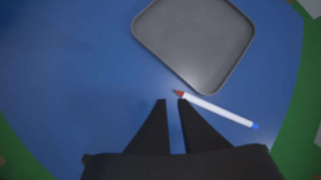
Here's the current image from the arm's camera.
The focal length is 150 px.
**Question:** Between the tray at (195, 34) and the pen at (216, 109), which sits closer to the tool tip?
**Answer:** pen

